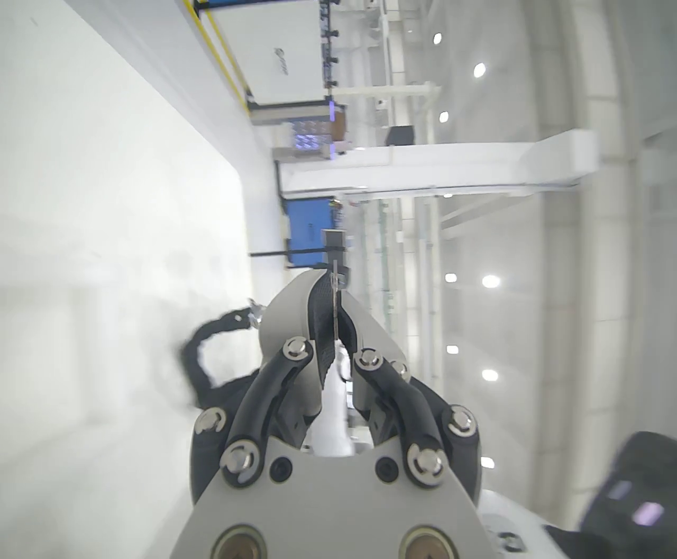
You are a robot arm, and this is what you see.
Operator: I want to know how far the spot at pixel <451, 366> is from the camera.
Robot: 209.9 in.
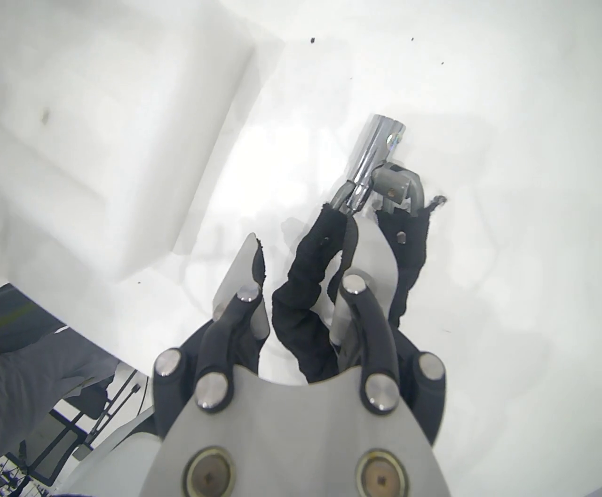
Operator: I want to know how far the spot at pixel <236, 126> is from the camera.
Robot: 5.5 in.
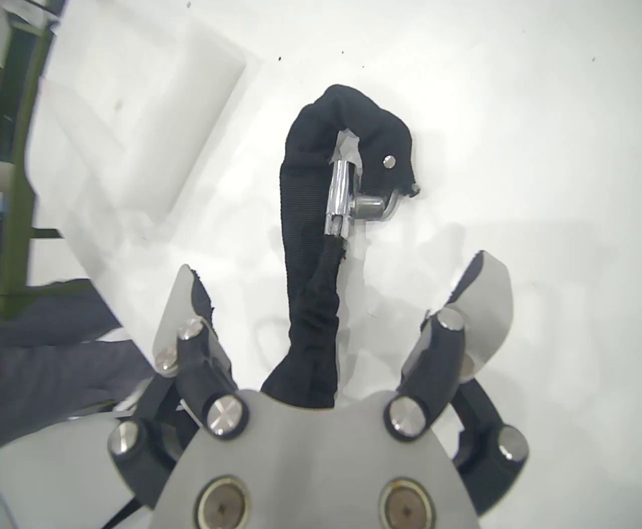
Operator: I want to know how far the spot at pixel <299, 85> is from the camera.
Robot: 6.9 in.
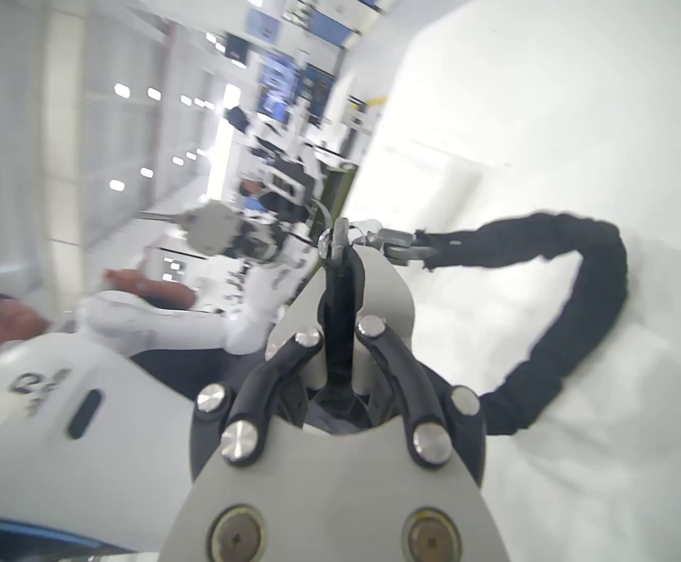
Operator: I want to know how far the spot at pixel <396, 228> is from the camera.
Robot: 17.1 in.
